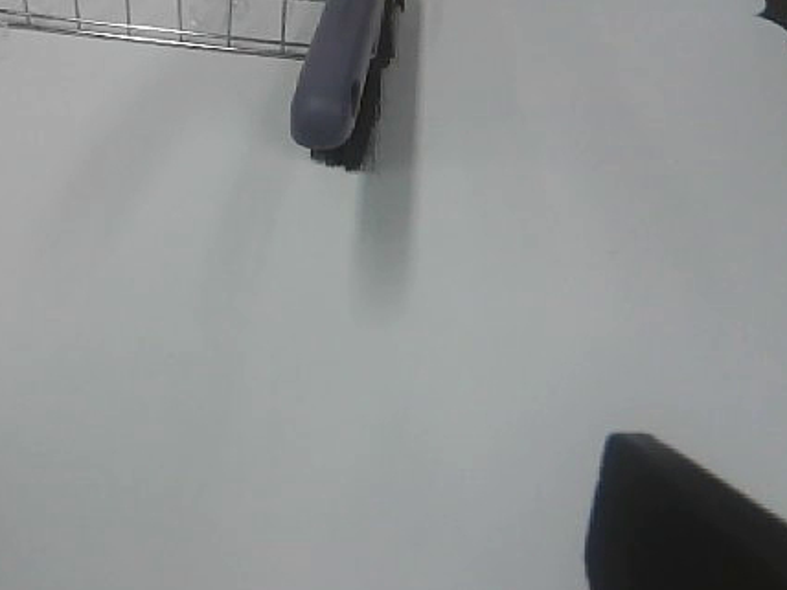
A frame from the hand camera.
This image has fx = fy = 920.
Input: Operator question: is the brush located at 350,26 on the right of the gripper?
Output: yes
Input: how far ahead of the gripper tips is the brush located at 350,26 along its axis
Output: About 35.6 centimeters, forward only.
